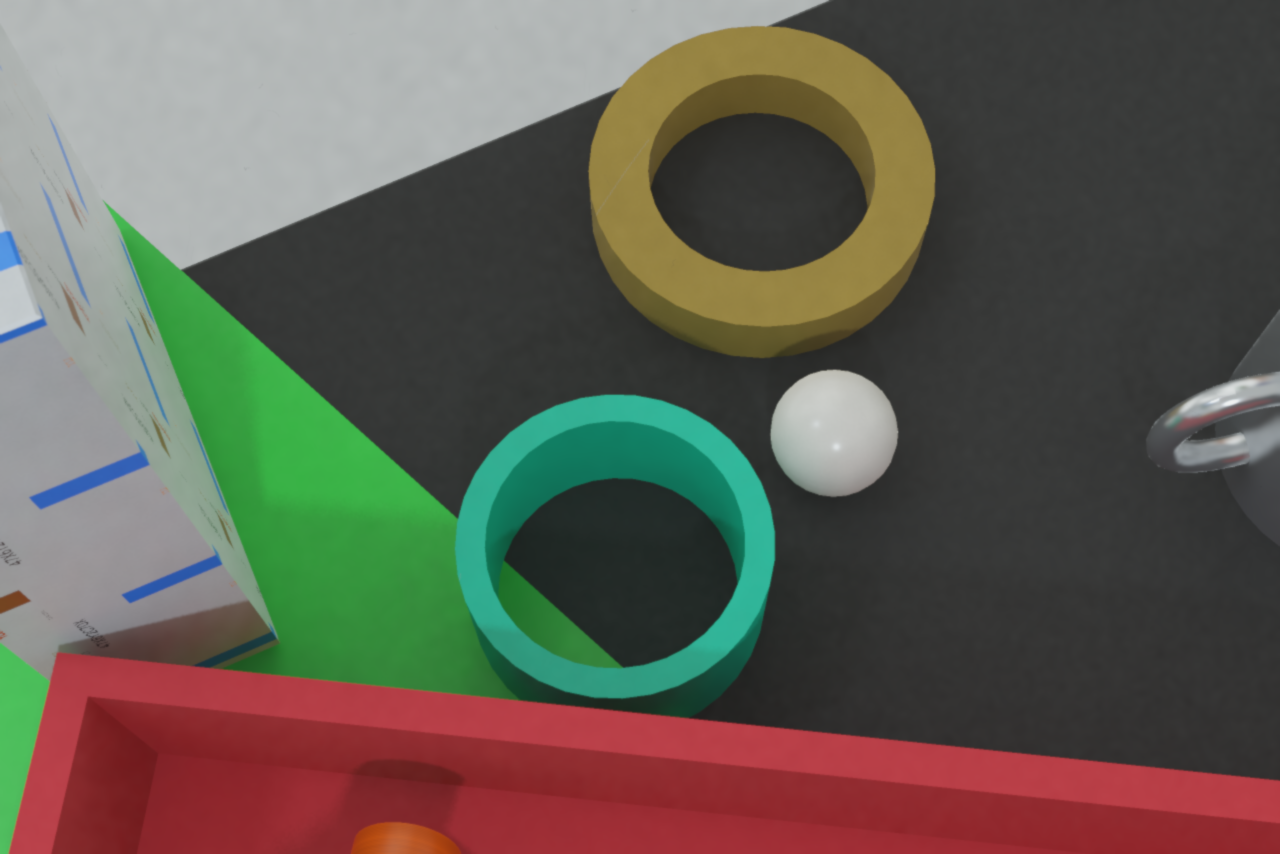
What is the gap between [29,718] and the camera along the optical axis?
0.541 m

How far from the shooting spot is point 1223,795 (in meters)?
0.455

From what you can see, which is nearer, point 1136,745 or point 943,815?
point 943,815

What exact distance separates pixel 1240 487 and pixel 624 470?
0.197 metres

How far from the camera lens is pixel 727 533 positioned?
1.814 ft

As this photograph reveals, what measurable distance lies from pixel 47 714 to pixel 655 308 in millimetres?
230

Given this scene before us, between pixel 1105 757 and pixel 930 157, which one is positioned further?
pixel 930 157

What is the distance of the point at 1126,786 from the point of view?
456 mm

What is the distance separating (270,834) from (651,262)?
8.47 inches

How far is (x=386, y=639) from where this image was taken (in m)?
0.550

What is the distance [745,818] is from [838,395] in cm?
13.1

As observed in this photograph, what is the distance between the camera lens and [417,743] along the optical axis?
18.80 inches

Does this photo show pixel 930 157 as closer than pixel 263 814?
No

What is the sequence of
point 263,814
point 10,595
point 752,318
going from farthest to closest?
point 752,318 > point 263,814 > point 10,595

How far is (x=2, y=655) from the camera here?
549mm

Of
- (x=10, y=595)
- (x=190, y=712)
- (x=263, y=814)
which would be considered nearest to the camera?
(x=10, y=595)

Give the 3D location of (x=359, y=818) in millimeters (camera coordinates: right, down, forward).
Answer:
(-84, 117, 526)

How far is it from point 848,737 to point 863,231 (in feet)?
0.615

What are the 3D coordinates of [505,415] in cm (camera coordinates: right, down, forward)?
(-4.4, -0.4, 57.9)

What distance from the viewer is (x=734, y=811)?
519mm

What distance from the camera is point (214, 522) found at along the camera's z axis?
19.77 inches

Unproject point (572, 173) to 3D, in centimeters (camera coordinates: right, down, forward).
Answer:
(-2.4, -8.9, 61.4)

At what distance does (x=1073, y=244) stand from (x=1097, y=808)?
0.218 metres
